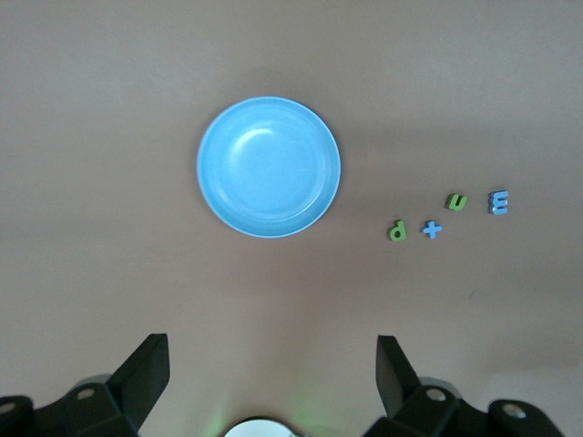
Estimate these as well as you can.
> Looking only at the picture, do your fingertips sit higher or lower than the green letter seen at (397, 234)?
Lower
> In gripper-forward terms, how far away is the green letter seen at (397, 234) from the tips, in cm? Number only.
40.3
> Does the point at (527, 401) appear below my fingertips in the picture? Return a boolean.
True
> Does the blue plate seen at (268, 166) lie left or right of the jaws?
left
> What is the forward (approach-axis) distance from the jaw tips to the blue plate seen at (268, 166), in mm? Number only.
359
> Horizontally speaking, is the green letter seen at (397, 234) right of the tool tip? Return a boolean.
True
